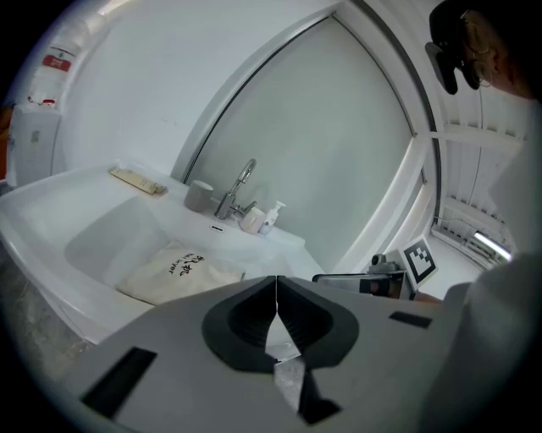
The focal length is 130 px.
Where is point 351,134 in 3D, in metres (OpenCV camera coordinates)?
(0.547, -0.579, 0.740)

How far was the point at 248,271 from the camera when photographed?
1.655ft

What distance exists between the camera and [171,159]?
0.396 m

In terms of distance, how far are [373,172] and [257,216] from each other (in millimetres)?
1113

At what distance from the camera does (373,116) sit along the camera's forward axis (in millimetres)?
732

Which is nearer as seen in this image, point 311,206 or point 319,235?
point 311,206

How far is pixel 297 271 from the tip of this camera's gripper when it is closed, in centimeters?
43.2

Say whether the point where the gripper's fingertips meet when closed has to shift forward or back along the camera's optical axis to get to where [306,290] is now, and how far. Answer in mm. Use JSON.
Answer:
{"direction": "back", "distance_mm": 28}

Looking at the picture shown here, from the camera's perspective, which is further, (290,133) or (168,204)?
(290,133)

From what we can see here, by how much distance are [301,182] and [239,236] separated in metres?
0.505

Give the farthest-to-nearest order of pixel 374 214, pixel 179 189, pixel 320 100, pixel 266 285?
pixel 374 214 > pixel 320 100 > pixel 179 189 > pixel 266 285

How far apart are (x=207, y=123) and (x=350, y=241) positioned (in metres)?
1.475

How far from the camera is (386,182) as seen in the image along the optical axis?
1.062 metres

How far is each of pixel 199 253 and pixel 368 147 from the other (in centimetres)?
132.6

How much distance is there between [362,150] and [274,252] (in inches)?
39.17

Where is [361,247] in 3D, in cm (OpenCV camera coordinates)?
(93.0, 35.0, 119.1)

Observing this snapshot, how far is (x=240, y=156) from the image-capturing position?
611 millimetres

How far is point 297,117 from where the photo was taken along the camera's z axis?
1.997 ft

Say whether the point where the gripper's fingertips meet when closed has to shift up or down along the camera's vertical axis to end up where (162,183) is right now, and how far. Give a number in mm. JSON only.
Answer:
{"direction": "up", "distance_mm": 177}

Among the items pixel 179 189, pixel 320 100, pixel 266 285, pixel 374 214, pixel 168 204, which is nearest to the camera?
pixel 266 285

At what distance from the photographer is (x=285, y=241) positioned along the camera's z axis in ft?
2.277

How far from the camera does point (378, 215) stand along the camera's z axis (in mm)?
1153

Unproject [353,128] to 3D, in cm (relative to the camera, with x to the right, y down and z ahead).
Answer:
(57.2, -62.8, 72.7)

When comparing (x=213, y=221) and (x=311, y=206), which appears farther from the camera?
(x=311, y=206)

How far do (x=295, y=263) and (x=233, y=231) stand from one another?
30.3 cm

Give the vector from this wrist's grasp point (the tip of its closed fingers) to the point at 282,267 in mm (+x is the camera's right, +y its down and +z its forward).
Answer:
(26, 169, 401)

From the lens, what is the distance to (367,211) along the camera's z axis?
3.642 feet
